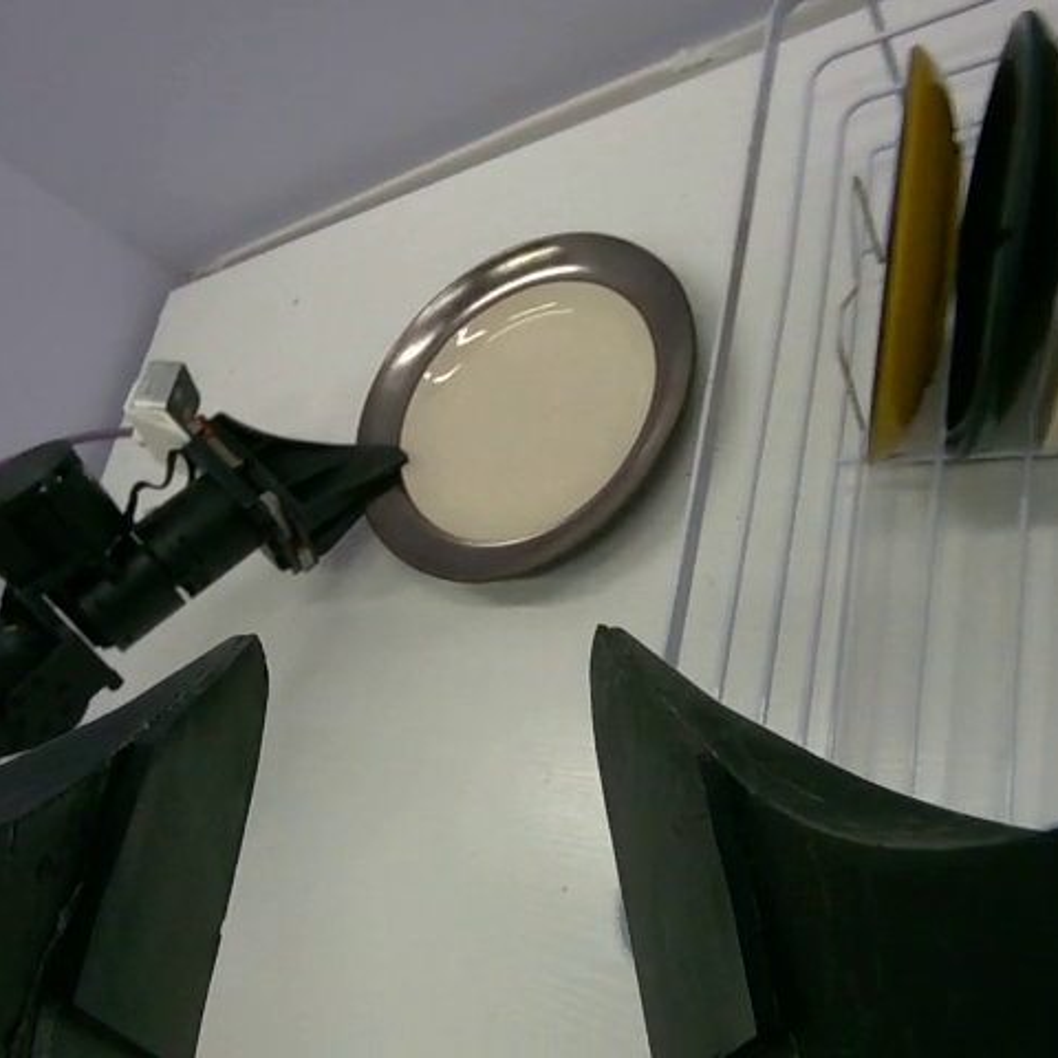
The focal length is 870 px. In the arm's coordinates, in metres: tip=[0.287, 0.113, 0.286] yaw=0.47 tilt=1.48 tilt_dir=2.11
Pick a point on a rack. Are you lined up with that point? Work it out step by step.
Rack: at (942, 622)
Going straight down, the gripper lands at: (875, 887)
Error right in the picture ≈ 0.050 m
Error up in the picture ≈ 0.092 m
Picture right, in the arm's axes = (cos(yaw), sin(yaw)) = (cos(0.47), sin(0.47)) = (0.892, 0.453)
Picture up, in the arm's axes = (-sin(yaw), cos(yaw)) = (-0.453, 0.892)
Move = error right × picture right + error up × picture up = 0.050 × (0.892, 0.453) + 0.092 × (-0.453, 0.892) = (0.003, 0.105) m
Target = tip + move = (0.287, 0.113) + (0.003, 0.105) = (0.290, 0.218) m
Distance to move = √(0.003² + 0.105²) = 0.105 m
Lined up (within 0.02 m)? 0.105 ≥ 0.02, so no
